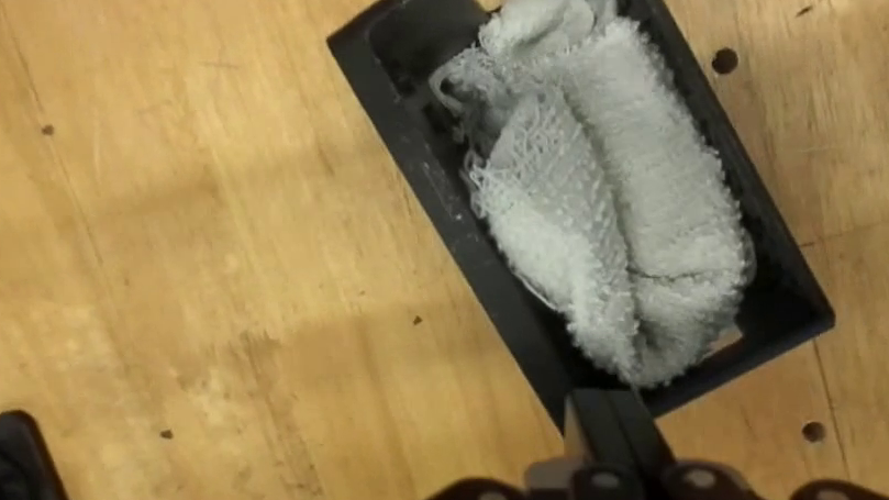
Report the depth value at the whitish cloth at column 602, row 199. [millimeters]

Approximately 221 mm.

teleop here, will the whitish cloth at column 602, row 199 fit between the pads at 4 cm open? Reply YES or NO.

NO.

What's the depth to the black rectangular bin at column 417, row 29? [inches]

Approximately 9.1 in.

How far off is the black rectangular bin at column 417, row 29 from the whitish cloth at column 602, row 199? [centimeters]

Approximately 7.3 cm.

